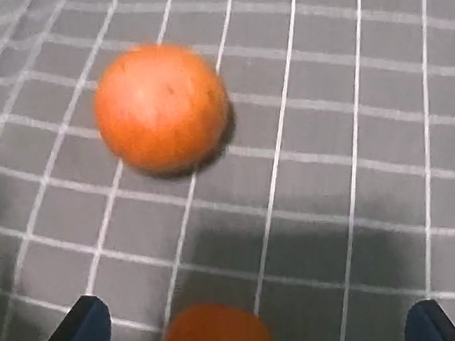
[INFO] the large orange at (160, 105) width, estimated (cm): 6.2
